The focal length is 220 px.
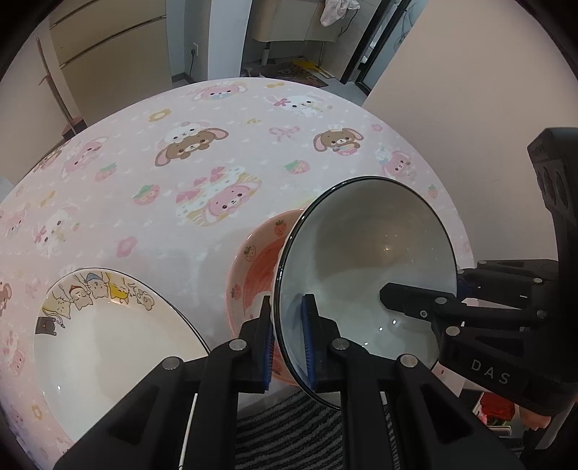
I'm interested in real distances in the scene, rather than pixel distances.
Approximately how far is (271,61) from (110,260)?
2.153 meters

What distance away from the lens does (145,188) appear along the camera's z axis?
20.6cm

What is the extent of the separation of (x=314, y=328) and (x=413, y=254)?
88 millimetres

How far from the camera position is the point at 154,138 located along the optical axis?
0.229 metres

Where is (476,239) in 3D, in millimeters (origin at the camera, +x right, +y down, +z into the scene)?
(479, -12, 416)

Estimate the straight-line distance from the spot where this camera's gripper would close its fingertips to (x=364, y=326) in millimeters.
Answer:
58

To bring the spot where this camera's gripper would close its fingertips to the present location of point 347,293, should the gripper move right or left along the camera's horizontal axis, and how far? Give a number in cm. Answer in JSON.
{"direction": "right", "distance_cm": 4.0}

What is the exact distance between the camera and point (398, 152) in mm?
324

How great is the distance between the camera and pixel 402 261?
13.6cm

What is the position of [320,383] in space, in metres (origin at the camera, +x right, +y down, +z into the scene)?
(0.011, 0.047, 0.064)

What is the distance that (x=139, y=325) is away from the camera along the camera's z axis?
0.469ft

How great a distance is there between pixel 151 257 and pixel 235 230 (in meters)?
0.091

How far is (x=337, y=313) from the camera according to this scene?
14.1 cm

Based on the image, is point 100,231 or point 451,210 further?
point 451,210

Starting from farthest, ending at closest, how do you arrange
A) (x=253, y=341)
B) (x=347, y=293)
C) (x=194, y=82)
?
(x=194, y=82)
(x=347, y=293)
(x=253, y=341)

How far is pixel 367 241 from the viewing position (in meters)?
0.138

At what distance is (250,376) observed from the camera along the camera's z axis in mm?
65

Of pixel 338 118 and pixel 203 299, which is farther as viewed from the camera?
pixel 338 118

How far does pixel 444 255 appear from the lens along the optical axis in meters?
0.116

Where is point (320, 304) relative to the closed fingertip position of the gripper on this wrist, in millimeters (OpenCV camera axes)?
(21, 4, 8)

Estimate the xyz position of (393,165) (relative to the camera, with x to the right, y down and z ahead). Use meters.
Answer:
(0.164, -0.124, 0.306)

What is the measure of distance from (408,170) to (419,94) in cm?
23.4

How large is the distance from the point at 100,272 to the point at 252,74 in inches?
73.60

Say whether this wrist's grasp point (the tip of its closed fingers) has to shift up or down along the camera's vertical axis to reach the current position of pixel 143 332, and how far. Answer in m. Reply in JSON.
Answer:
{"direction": "down", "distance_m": 0.037}

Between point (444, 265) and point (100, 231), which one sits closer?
point (444, 265)

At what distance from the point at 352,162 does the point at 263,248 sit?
0.196 metres

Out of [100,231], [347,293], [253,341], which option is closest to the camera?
[253,341]
